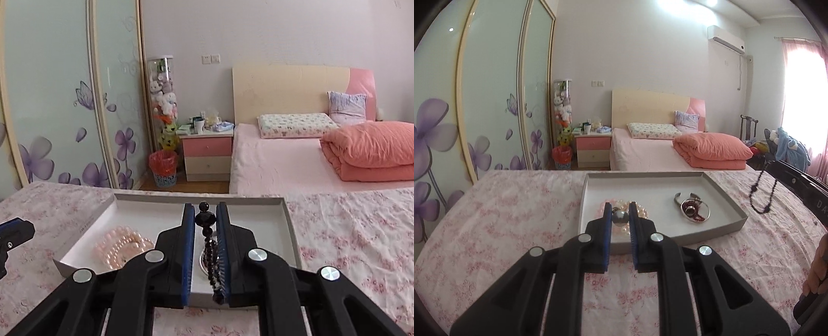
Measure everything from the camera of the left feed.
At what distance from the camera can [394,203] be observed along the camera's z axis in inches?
14.36

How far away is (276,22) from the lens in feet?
6.090

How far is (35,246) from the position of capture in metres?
0.329

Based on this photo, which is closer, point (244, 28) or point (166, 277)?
point (166, 277)

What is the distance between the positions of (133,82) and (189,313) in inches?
82.97

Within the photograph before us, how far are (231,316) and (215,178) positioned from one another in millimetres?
1919

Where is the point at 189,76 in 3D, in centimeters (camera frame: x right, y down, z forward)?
(-17.5, -89.2, 217.4)

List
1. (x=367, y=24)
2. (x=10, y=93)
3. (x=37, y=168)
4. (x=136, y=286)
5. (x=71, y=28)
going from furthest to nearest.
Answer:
(x=367, y=24) > (x=71, y=28) > (x=37, y=168) > (x=10, y=93) > (x=136, y=286)

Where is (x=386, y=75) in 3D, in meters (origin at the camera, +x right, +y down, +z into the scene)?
(1.920, -0.938, 1.829)

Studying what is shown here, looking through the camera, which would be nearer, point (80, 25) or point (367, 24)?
point (80, 25)

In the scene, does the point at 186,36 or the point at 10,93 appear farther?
the point at 186,36

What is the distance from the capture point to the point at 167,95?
2.084 metres

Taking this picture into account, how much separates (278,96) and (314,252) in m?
1.978

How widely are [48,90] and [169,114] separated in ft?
4.073

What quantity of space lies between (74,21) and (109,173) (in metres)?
1.127

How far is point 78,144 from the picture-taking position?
1324 millimetres

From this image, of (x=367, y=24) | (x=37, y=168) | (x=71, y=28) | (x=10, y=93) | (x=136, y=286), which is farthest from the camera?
(x=367, y=24)

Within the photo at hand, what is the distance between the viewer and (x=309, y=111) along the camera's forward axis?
2.040m

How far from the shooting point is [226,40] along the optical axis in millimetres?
1997

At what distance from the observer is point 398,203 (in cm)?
36.3

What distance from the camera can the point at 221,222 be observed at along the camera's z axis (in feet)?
0.333

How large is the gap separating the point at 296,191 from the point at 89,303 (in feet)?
3.628

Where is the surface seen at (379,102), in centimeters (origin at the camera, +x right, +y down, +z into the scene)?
(184.7, -66.3, 194.7)
